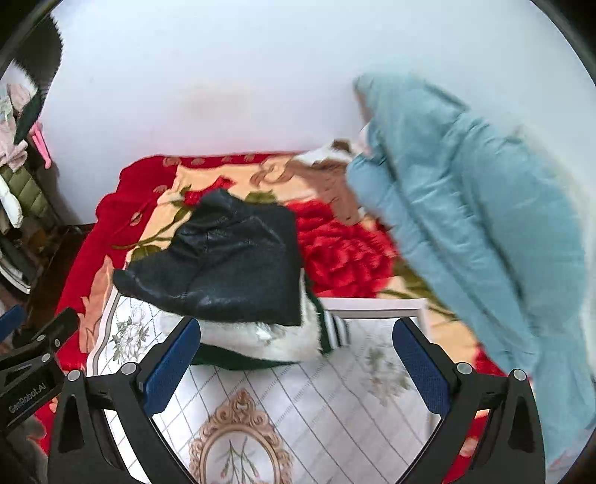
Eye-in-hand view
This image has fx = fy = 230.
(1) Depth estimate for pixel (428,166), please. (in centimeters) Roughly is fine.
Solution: 62 centimeters.
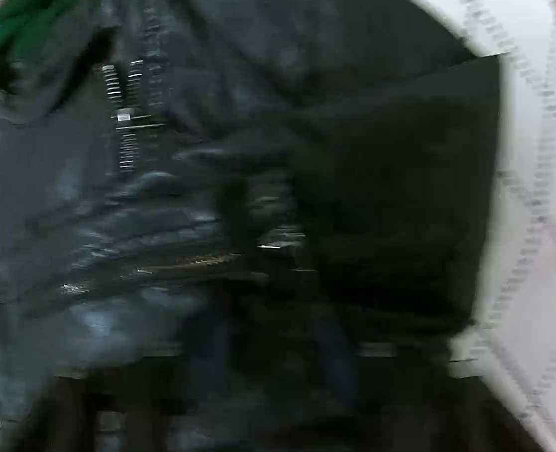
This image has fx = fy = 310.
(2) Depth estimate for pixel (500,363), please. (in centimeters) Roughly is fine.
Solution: 12 centimeters.
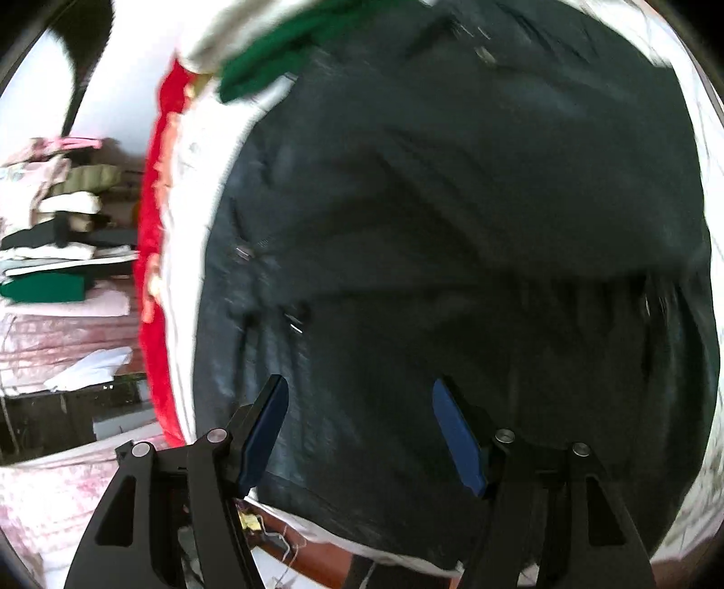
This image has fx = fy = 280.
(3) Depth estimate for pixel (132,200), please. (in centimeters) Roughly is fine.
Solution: 148 centimeters.
